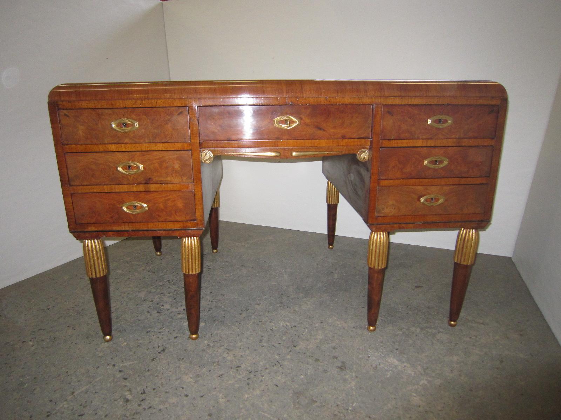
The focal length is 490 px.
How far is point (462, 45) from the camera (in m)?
2.133
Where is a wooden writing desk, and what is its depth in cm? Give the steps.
Pixel: (274, 120)
Edge pixels: (59, 167), (500, 154)
Size in the image = sqrt((500 - 59)**2 + (167 - 154)**2) = 441 px
Real size ~ 140.1 cm
Distance from the camera = focal length * real size / size in the image = 490 * 140.1 / 441 = 155.7 cm
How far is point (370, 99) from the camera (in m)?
1.522
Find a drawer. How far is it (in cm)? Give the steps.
Pixel: (299, 122)
Edge pixels: (200, 124), (371, 120)
Size in the image = sqrt((371 - 200)**2 + (124 - 120)**2) = 171 px
Real size ~ 53.7 cm
Distance from the camera = focal length * real size / size in the image = 490 * 53.7 / 171 = 153.9 cm
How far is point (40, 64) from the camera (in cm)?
208.4
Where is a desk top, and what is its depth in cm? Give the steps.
Pixel: (274, 90)
Edge pixels: (52, 90), (503, 90)
Size in the image = 503 - 52 = 451 px
Real size ~ 138.6 cm
Distance from the camera = focal length * real size / size in the image = 490 * 138.6 / 451 = 150.6 cm
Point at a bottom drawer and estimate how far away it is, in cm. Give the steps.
Pixel: (137, 209)
Edge pixels: (74, 208), (194, 205)
Size in the image = sqrt((194 - 74)**2 + (208 - 205)**2) = 120 px
Real size ~ 38.9 cm
Distance from the camera = focal length * real size / size in the image = 490 * 38.9 / 120 = 158.8 cm
